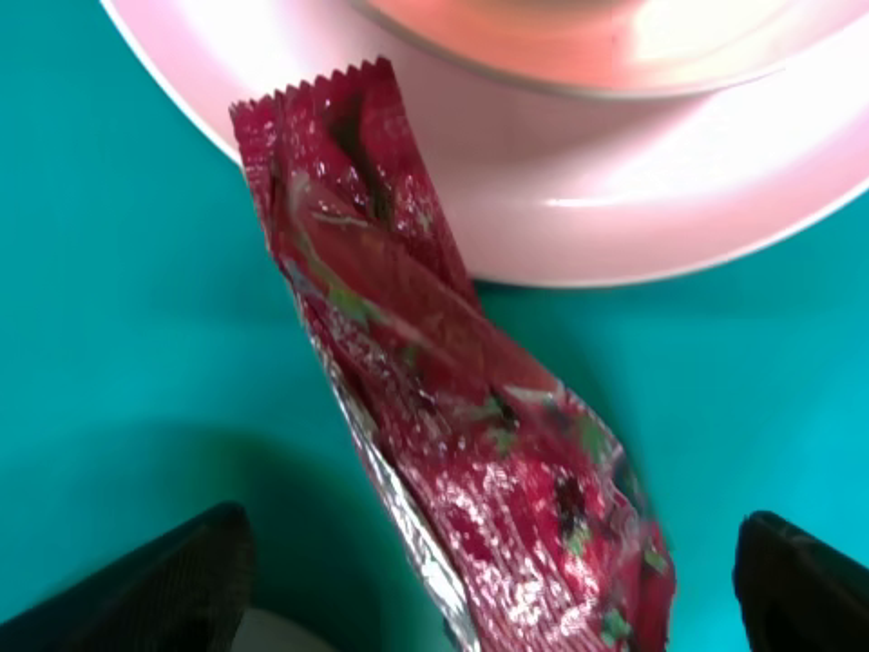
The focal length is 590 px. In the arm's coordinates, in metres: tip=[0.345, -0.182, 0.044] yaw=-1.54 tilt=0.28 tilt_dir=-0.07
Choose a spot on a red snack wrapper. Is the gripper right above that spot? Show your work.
Red snack wrapper: at (460, 399)
Spot straight below the gripper: (491, 503)
Gap right in the image ≈ -0.005 m
Gap up in the image ≈ 0.021 m
Image right, in the arm's axes = (cos(yaw), sin(yaw)) = (cos(-1.54), sin(-1.54)) = (0.031, -1.000)
Image up, in the arm's axes = (-sin(yaw), cos(yaw)) = (1.000, 0.031)
Move = gap right * image right + gap up * image up = -0.005 * (0.031, -1.000) + 0.021 * (1.000, 0.031) = (0.021, 0.006) m
New position = tip + move = (0.345, -0.182) + (0.021, 0.006) = (0.366, -0.176) m
Distance to move = sqrt(0.021^2 + 0.006^2) = 0.022 m
Lined up (within 0.02 m)? 0.022 >= 0.02, so no
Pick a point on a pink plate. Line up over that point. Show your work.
Pink plate: at (639, 163)
Spot straight below the gripper: (491, 503)
Gap right in the image ≈ 0.030 m
Gap up in the image ≈ 0.063 m
Image right, in the arm's axes = (cos(yaw), sin(yaw)) = (cos(-1.54), sin(-1.54)) = (0.031, -1.000)
Image up, in the arm's axes = (-sin(yaw), cos(yaw)) = (1.000, 0.031)
Move = gap right * image right + gap up * image up = 0.030 * (0.031, -1.000) + 0.063 * (1.000, 0.031) = (0.064, -0.028) m
New position = tip + move = (0.345, -0.182) + (0.064, -0.028) = (0.409, -0.210) m
Distance to move = sqrt(0.064^2 + (-0.028)^2) = 0.070 m
Lined up to begin with (within 0.02 m)? 0.070 >= 0.02, so no
